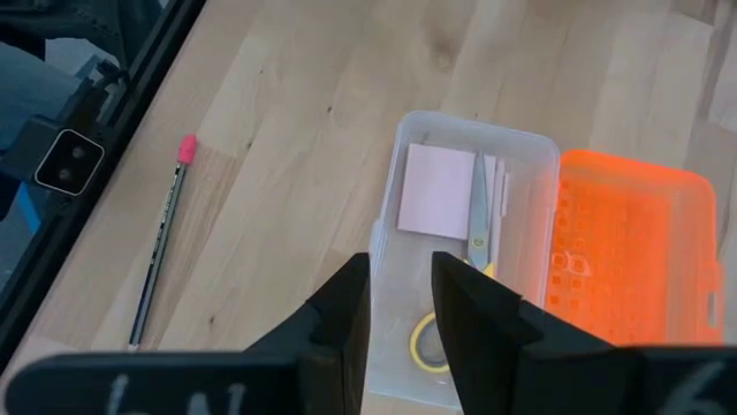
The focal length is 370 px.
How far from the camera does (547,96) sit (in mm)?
351

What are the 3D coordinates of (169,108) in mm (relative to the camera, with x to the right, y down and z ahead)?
(-172, -87, 323)

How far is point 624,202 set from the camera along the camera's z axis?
332mm

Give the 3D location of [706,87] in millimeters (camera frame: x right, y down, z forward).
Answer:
(336, -120, 366)

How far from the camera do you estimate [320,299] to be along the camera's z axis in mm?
76

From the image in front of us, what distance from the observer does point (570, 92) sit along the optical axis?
353 millimetres

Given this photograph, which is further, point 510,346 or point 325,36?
point 325,36

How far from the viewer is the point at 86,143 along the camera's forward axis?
27.8 cm

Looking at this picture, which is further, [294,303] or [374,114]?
[374,114]

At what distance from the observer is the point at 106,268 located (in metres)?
0.296

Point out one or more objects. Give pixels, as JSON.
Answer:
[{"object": "clear case", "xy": [541, 156]}]

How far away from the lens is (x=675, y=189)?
0.335 metres

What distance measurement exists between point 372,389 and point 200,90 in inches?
11.47

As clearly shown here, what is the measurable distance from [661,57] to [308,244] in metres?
0.393

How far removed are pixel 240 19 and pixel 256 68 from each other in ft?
0.174

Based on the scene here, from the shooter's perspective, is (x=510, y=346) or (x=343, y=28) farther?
(x=343, y=28)

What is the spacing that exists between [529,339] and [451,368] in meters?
0.032

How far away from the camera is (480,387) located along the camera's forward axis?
72mm
